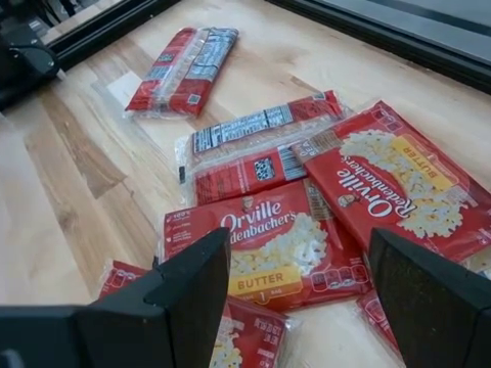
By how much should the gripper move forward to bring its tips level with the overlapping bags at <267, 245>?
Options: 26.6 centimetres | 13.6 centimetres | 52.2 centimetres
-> 13.6 centimetres
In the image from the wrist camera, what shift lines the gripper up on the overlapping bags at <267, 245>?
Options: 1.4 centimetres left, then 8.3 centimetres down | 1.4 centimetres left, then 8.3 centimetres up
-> 1.4 centimetres left, then 8.3 centimetres down
